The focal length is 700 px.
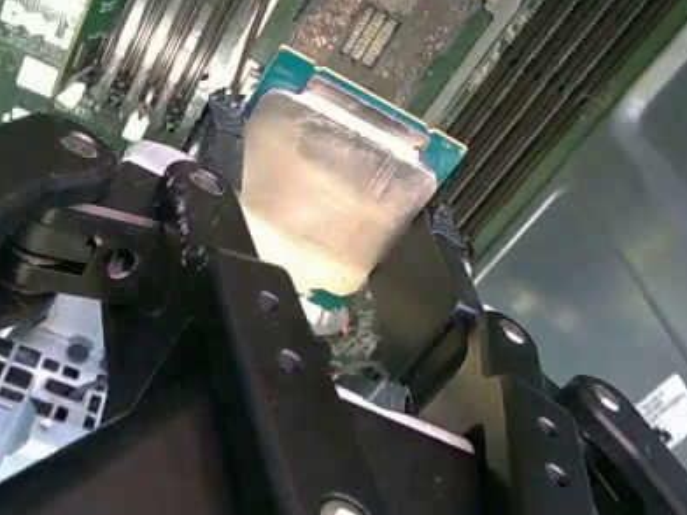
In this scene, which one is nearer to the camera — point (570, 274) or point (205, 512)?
point (205, 512)

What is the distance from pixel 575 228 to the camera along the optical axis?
25.3 cm

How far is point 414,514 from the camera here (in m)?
0.079

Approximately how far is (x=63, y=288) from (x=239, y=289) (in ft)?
0.100

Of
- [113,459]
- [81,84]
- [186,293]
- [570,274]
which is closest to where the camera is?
[113,459]

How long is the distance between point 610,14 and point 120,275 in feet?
0.645

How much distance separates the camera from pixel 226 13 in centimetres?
22.4

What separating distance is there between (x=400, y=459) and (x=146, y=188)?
0.193 ft

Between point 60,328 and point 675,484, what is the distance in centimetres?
28.4

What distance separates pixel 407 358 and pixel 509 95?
146 mm

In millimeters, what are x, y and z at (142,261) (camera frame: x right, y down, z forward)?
(-31, 1, 104)

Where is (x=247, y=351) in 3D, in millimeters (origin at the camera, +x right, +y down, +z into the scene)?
(-11, 10, 77)

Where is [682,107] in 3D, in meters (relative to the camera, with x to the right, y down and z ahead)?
(0.110, -0.049, 0.234)

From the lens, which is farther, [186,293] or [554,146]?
[554,146]

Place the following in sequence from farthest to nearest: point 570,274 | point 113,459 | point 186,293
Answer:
1. point 570,274
2. point 186,293
3. point 113,459

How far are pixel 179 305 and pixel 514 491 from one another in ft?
0.155

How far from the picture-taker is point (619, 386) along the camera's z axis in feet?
0.685

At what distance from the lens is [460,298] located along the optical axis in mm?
129

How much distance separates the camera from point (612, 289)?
8.92 inches

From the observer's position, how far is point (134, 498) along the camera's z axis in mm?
62

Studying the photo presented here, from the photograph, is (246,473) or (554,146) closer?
(246,473)

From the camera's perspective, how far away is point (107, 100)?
0.742ft

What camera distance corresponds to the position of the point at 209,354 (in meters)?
0.081
